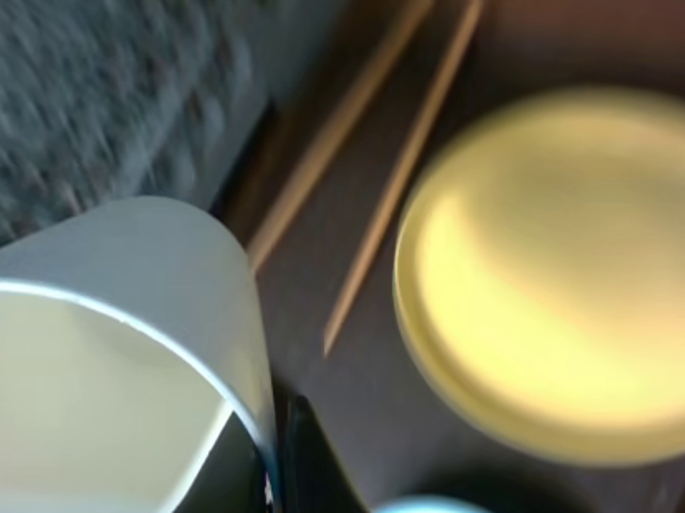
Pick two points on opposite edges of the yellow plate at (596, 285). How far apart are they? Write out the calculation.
True size ≈ 20.4 cm
Edges: (597, 90), (597, 462)
Size in the image = 462 - 90 = 372 px
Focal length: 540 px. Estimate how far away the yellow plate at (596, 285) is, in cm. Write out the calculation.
Distance = focal length × true size / size in the image = 540 × 20.4 / 372 = 29.6 cm
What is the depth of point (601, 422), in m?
0.269
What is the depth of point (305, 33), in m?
0.380
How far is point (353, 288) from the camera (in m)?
0.343
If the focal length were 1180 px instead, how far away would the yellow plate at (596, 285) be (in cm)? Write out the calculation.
Distance = focal length × true size / size in the image = 1180 × 20.4 / 372 = 64.7 cm
